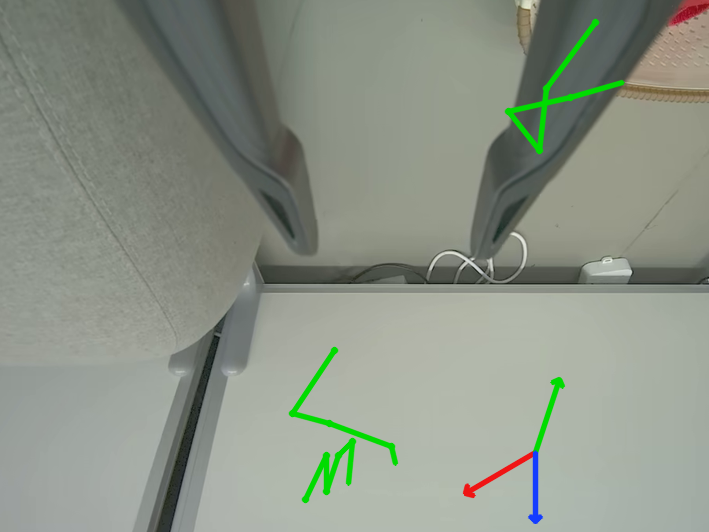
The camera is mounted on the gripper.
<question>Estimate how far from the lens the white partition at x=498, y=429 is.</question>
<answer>56.4 cm</answer>
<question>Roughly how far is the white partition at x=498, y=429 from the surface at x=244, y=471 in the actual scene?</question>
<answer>37.3 cm</answer>
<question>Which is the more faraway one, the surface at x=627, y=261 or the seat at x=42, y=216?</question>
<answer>The surface at x=627, y=261</answer>
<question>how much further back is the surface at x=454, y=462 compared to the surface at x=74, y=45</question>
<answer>36.3 cm</answer>
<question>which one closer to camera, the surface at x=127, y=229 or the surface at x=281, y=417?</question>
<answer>The surface at x=127, y=229</answer>
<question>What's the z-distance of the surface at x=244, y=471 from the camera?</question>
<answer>54.6 cm</answer>
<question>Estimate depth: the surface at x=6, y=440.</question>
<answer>58.1 cm</answer>
